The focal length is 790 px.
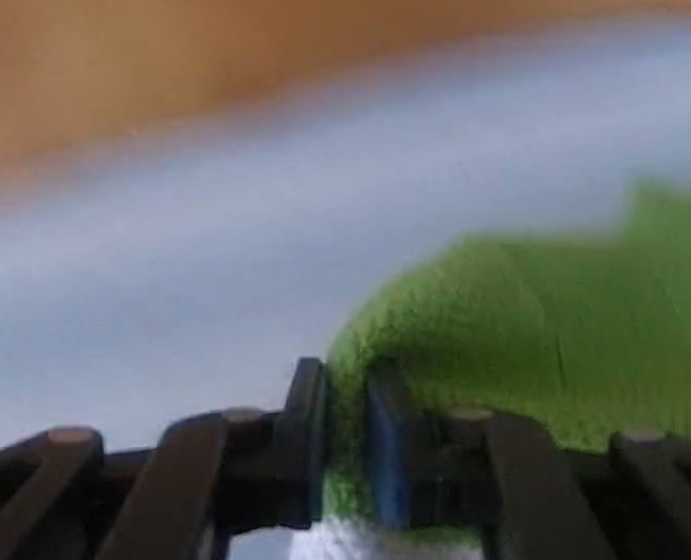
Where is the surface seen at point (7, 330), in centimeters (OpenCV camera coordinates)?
(-15.5, 2.6, 34.0)

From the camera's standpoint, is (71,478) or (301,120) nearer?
(71,478)

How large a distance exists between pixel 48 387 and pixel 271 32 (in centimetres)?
21.4

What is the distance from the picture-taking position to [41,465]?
0.087 meters

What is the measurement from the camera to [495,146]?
14.93 inches

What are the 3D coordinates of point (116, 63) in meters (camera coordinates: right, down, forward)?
(-0.121, -0.112, 0.392)

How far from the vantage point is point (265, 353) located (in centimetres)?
31.0

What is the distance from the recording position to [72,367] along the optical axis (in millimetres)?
319

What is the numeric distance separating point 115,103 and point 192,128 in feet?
0.146

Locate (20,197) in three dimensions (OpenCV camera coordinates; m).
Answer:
(-0.182, -0.043, 0.415)

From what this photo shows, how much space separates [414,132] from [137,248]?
0.151m

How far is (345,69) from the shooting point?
0.419 metres

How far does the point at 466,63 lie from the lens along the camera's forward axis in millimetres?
430

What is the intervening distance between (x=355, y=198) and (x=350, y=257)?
0.130 ft

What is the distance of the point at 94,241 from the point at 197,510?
1.051 feet

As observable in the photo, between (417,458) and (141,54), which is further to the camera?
(141,54)

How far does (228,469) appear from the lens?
96 mm

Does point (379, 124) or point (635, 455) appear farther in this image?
point (379, 124)

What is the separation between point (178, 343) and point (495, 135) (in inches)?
7.31

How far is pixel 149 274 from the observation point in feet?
1.161

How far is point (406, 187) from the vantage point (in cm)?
36.7
